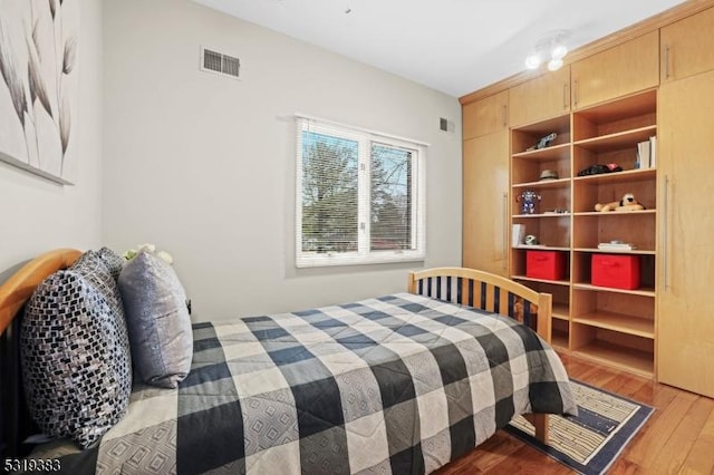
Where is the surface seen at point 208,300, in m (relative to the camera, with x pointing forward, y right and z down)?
(2.23, -1.04, 0.44)

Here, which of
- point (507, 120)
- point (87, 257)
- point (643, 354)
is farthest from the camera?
point (507, 120)

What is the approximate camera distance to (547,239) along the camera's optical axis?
11.3 feet

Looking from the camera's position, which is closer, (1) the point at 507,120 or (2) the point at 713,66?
(2) the point at 713,66

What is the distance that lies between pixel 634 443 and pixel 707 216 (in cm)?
157

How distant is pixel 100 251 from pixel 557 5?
3.07 metres

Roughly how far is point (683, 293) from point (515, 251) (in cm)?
131

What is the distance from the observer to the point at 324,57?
2.73 m

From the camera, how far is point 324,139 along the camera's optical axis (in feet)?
9.04

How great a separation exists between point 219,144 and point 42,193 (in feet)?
4.21

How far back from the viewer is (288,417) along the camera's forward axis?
3.18 feet

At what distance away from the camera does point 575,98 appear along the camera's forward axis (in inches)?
110

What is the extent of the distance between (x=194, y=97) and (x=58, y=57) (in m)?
1.06

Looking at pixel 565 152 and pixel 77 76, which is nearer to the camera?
pixel 77 76

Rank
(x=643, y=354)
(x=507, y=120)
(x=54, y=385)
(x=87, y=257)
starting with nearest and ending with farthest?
(x=54, y=385)
(x=87, y=257)
(x=643, y=354)
(x=507, y=120)

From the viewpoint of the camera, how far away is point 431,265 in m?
3.47

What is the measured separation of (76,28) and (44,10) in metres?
0.44

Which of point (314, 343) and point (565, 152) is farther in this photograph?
point (565, 152)

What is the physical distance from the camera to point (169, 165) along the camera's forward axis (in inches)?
82.7

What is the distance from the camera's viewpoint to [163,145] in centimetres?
208

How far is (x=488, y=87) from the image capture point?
341 cm

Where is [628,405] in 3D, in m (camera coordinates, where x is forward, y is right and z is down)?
(2.02, 1.72, 1.06)

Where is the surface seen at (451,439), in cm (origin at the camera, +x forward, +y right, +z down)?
(127, 38, 81)
